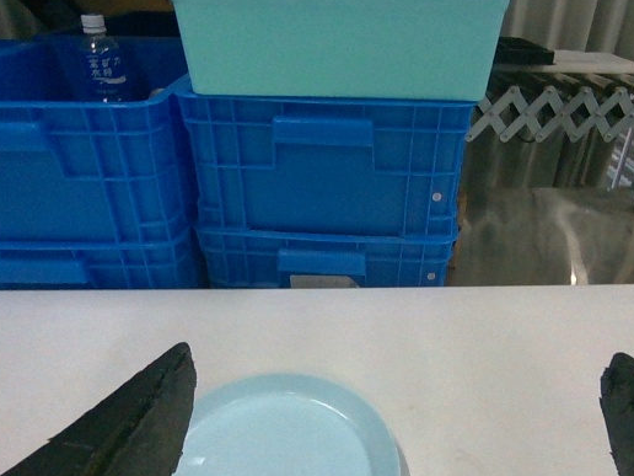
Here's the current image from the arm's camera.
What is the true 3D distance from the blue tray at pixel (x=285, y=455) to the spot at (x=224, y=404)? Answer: About 74 millimetres
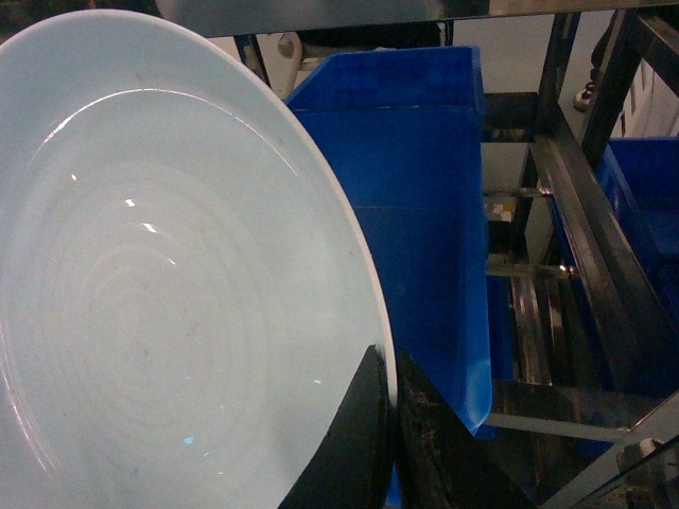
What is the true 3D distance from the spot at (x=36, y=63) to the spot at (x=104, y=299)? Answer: About 69 millimetres
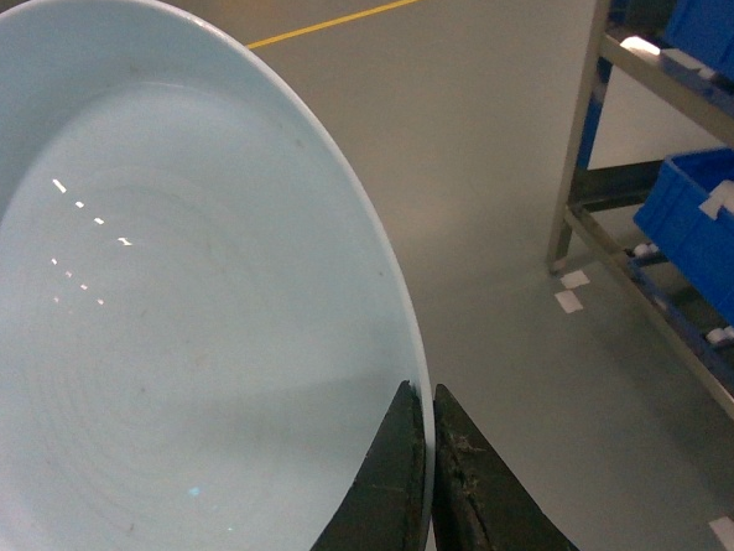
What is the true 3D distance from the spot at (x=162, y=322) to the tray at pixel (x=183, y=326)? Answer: About 7 millimetres
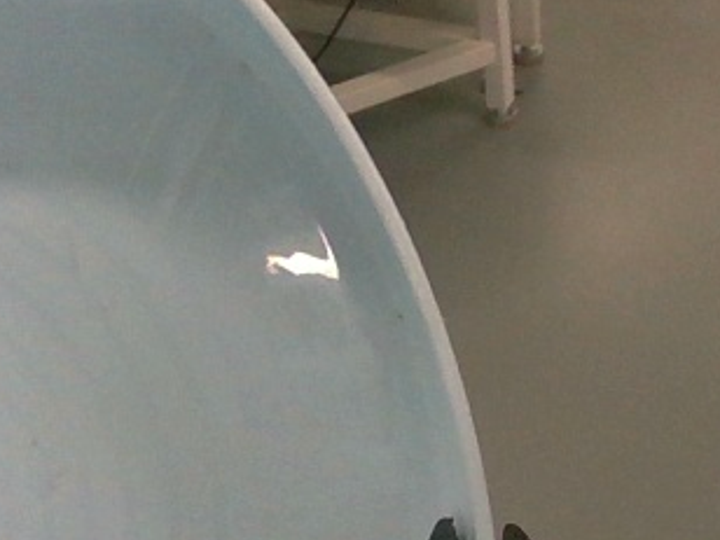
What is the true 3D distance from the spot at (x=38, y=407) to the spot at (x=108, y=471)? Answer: About 14 millimetres
